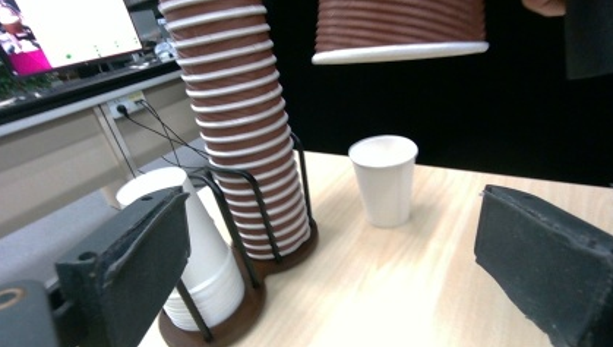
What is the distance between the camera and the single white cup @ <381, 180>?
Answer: ~337mm.
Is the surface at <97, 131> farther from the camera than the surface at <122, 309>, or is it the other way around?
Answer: The surface at <97, 131>.
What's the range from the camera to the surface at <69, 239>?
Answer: ~1804mm.
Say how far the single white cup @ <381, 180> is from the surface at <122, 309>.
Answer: ~299mm.
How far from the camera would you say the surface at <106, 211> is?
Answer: ~2004mm.
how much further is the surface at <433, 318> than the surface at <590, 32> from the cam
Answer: ~111mm.
